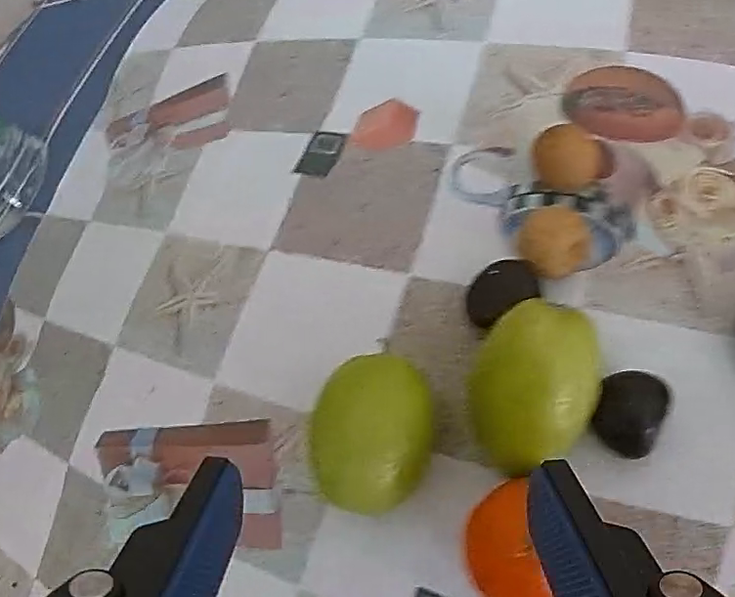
please estimate depth for point (670, 454) about 16.8 centimeters
Does point (294, 95) appear closer to the camera than point (688, 555) in this picture? no
Estimate the distance that separates point (670, 454) and point (70, 128). about 39.9 centimeters
what depth is point (455, 191) at about 23.5 centimeters
Work out which of point (64, 89) and point (242, 289) is closer to the camera. point (242, 289)
distance from camera to point (70, 128)? about 36.9 centimeters
